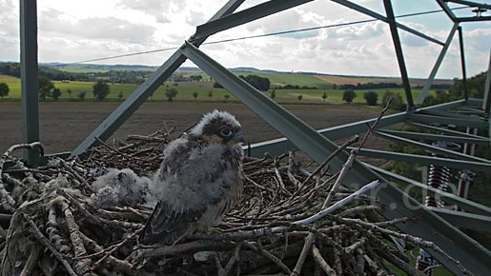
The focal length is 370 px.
(1) Tell me how wide the dry stick at (182, 248) is. I need it in centimetres. Leave out the unit.
Solution: 1.3
(2) For the falcon chick at (196, 180), is its width over 20 centimetres?
Solution: No
(3) Guess how far the dry stick at (182, 248) is from the lens. I need it in centimetres. Leave out the unit.
Solution: 53.7
